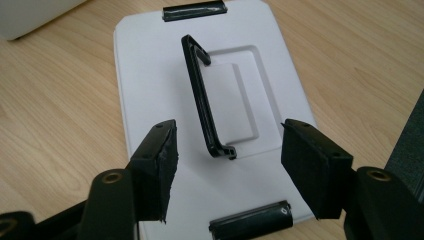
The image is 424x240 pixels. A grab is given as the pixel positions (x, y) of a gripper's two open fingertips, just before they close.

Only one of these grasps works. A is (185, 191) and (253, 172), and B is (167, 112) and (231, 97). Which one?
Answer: B

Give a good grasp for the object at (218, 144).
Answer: [[181, 108], [217, 100]]

